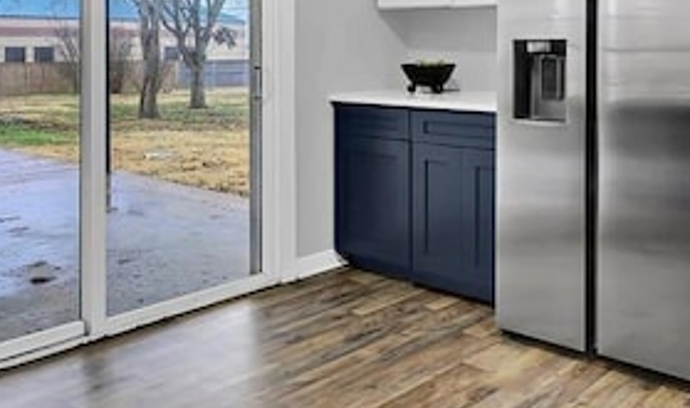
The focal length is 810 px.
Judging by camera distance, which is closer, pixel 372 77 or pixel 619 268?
pixel 619 268

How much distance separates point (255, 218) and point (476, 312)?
123 cm

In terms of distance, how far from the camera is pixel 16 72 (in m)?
3.32

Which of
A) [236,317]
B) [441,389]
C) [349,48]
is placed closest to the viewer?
[441,389]

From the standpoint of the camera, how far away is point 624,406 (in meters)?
2.77

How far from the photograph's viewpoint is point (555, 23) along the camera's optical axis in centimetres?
307

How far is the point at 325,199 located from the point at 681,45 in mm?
2267

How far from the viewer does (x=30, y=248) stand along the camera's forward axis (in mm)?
3527

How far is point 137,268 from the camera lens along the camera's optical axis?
392 cm

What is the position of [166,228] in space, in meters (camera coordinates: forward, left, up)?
(4.01, 0.84, -0.11)

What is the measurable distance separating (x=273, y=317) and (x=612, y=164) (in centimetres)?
167

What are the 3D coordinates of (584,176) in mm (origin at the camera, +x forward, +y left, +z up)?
(3061, -928, 106)

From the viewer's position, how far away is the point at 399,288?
4194mm

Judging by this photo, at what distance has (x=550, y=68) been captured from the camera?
331 cm

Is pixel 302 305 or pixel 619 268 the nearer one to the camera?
pixel 619 268

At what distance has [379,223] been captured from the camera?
4.30 m

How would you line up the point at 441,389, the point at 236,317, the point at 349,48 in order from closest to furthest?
1. the point at 441,389
2. the point at 236,317
3. the point at 349,48

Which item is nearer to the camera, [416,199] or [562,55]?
[562,55]

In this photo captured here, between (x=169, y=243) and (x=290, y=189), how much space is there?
66 cm

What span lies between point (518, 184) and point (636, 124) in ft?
1.97

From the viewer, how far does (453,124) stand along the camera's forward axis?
3826mm

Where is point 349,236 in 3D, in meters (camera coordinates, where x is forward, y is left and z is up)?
(4.49, -0.04, -0.17)

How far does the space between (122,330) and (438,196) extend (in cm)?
155
